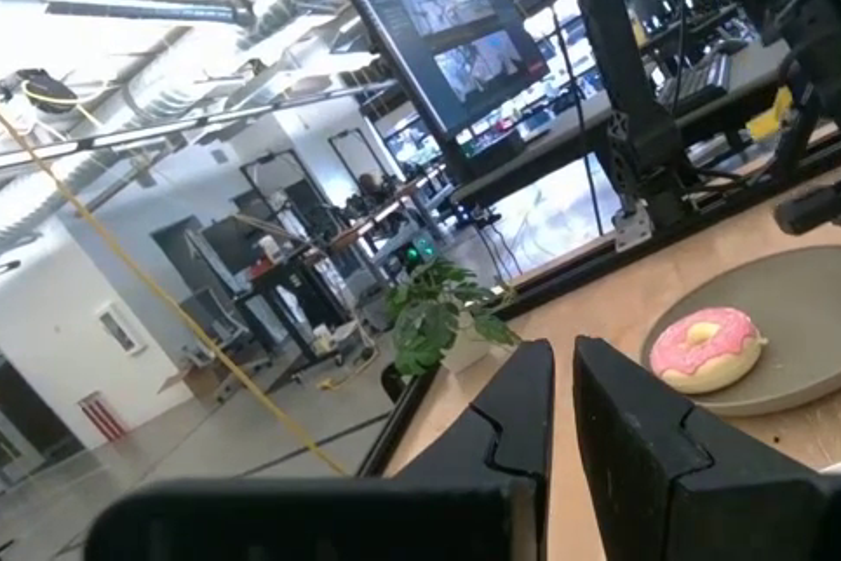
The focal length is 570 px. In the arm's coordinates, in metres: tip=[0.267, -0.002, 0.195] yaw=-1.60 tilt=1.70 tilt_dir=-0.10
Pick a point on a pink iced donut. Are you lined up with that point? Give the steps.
Pink iced donut: pixel (706, 351)
Where the gripper would land, going straight down: below the image
Error right in the image ≈ 0.063 m
Error up in the image ≈ 0.285 m
Image right, in the arm's axes = (cos(yaw), sin(yaw)) = (cos(-1.60), sin(-1.60)) = (-0.029, -1.000)
Image up, in the arm's axes = (-sin(yaw), cos(yaw)) = (1.000, -0.029)
Move = error right · image right + error up · image up = 0.063 · (-0.029, -1.000) + 0.285 · (1.000, -0.029) = (0.283, -0.071) m
New position = tip + move = (0.267, -0.002) + (0.283, -0.071) = (0.550, -0.073) m
Distance to move = √(0.283² + (-0.071)²) = 0.292 m
Lined up (within 0.02 m)? 0.292 ≥ 0.02, so no
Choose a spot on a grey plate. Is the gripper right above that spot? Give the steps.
Grey plate: pixel (826, 297)
Where the gripper would land, going straight down: below the image
Error right in the image ≈ 0.164 m
Error up in the image ≈ 0.309 m
Image right, in the arm's axes = (cos(yaw), sin(yaw)) = (cos(-1.60), sin(-1.60)) = (-0.029, -1.000)
Image up, in the arm's axes = (-sin(yaw), cos(yaw)) = (1.000, -0.029)
Move = error right · image right + error up · image up = 0.164 · (-0.029, -1.000) + 0.309 · (1.000, -0.029) = (0.304, -0.173) m
New position = tip + move = (0.267, -0.002) + (0.304, -0.173) = (0.571, -0.175) m
Distance to move = √(0.304² + (-0.173)²) = 0.350 m
Lined up (within 0.02 m)? 0.350 ≥ 0.02, so no
